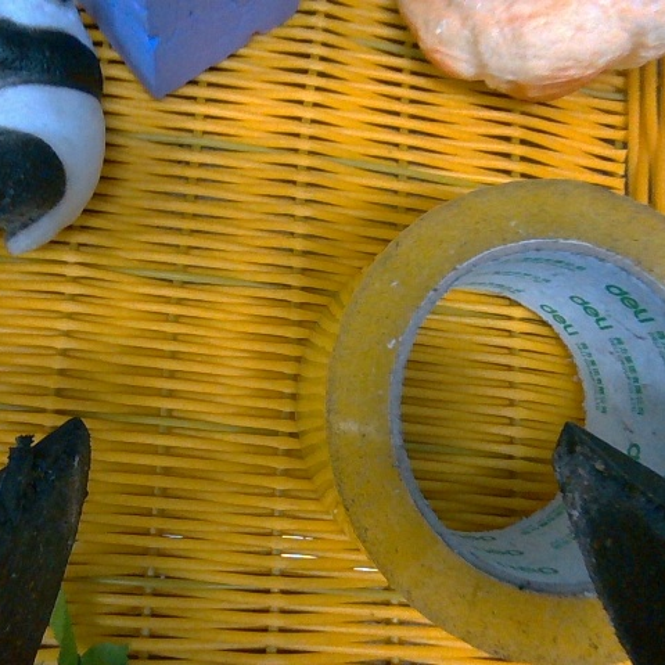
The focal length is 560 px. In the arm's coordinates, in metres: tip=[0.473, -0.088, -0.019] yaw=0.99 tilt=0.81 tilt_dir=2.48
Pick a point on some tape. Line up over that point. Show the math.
Tape: at (588, 256)
Going straight down, the gripper lands at: (277, 464)
Error right in the image ≈ 0.067 m
Error up in the image ≈ 0.047 m
Image right, in the arm's axes = (cos(yaw), sin(yaw)) = (cos(0.99), sin(0.99)) = (0.549, 0.836)
Image up, in the arm's axes = (-sin(yaw), cos(yaw)) = (-0.836, 0.549)
Move = error right × image right + error up × image up = 0.067 × (0.549, 0.836) + 0.047 × (-0.836, 0.549) = (-0.003, 0.082) m
New position = tip + move = (0.473, -0.088) + (-0.003, 0.082) = (0.470, -0.006) m
Length of the move = √((-0.003)² + 0.082²) = 0.082 m
Lined up to begin with (within 0.02 m)? 0.082 ≥ 0.02, so no
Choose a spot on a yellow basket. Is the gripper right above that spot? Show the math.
Yellow basket: at (160, 324)
Going straight down, the gripper lands at: (277, 464)
Error right in the image ≈ -0.036 m
Error up in the image ≈ 0.040 m
Image right, in the arm's axes = (cos(yaw), sin(yaw)) = (cos(0.99), sin(0.99)) = (0.549, 0.836)
Image up, in the arm's axes = (-sin(yaw), cos(yaw)) = (-0.836, 0.549)
Move = error right × image right + error up × image up = -0.036 × (0.549, 0.836) + 0.040 × (-0.836, 0.549) = (-0.053, -0.008) m
New position = tip + move = (0.473, -0.088) + (-0.053, -0.008) = (0.420, -0.096) m
Length of the move = √((-0.053)² + (-0.008)²) = 0.054 m
Lined up (within 0.02 m)? 0.054 ≥ 0.02, so no
